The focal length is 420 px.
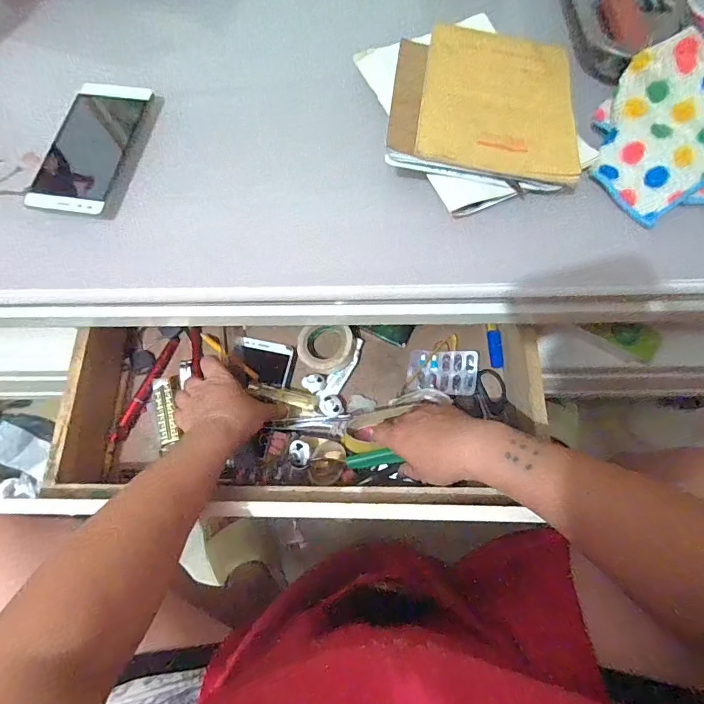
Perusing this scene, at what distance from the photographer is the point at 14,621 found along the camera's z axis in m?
0.217

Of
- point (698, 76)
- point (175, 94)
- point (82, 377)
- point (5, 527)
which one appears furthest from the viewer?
point (175, 94)

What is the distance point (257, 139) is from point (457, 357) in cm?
40.2

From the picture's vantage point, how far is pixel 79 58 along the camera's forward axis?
0.485 m

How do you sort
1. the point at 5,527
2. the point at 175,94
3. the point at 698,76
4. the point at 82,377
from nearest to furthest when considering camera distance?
the point at 698,76 < the point at 5,527 < the point at 82,377 < the point at 175,94

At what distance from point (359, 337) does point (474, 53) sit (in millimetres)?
305

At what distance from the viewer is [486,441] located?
0.341 meters

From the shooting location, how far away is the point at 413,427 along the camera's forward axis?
399 mm

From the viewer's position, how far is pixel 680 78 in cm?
32.5

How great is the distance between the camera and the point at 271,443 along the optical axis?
475 millimetres

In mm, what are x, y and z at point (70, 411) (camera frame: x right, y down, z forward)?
(-288, 60, 433)

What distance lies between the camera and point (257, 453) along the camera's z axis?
1.520 ft

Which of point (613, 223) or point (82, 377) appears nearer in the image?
point (613, 223)

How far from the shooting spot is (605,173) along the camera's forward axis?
0.346 meters

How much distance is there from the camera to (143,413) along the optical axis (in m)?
0.504

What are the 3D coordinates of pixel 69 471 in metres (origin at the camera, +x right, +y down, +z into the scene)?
(-0.281, 0.119, 0.422)

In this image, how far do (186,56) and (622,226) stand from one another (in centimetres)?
53.8

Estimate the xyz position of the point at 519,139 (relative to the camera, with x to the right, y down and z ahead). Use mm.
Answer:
(133, -169, 338)

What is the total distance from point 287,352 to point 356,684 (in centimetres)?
33.1

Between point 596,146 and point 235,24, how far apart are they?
45.9 cm

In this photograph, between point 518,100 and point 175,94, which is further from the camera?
point 175,94

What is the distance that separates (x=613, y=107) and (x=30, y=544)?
631 mm
